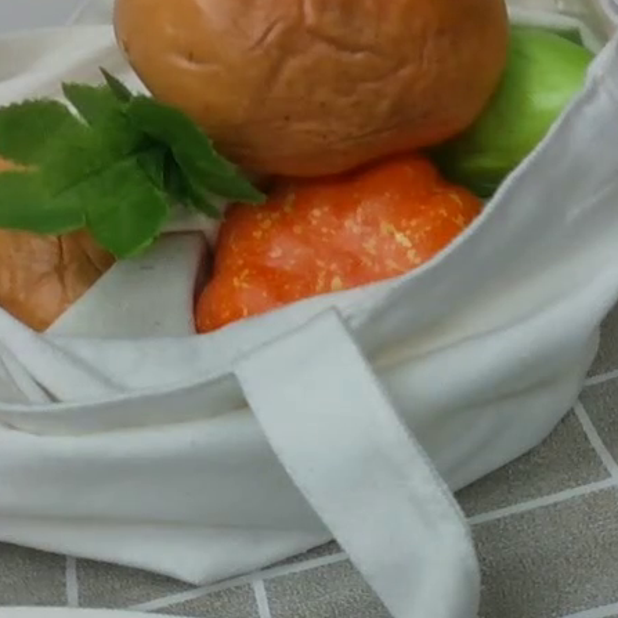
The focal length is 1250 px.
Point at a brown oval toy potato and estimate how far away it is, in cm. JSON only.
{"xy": [311, 26], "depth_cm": 27.3}
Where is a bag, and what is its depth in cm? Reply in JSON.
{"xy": [138, 444], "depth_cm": 26.4}
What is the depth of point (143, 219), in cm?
28.4
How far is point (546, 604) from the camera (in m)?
0.296
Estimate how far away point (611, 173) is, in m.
0.288
